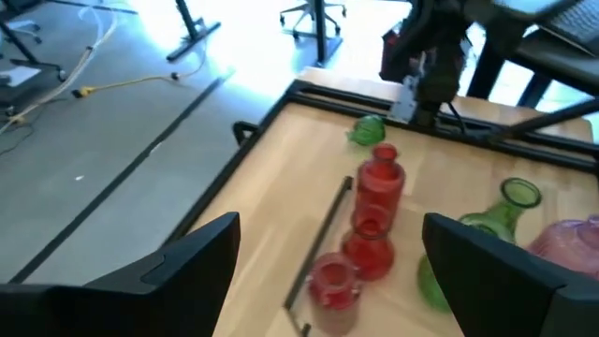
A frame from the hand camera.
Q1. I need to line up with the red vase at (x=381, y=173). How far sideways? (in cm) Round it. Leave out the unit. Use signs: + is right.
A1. 8

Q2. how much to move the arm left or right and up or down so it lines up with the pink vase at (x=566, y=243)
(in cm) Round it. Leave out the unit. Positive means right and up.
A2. 24, -10

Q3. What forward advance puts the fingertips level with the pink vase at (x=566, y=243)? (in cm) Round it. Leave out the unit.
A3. 15

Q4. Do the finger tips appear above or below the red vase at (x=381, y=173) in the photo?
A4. below

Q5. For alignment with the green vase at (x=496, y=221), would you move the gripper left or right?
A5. right

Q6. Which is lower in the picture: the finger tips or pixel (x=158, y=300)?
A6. pixel (x=158, y=300)

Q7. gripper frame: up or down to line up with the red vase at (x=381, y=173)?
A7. down

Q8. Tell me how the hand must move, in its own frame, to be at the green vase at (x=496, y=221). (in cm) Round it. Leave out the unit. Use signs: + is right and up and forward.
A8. 16, -8, 14

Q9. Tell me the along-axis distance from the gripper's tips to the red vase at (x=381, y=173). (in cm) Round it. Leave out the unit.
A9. 23

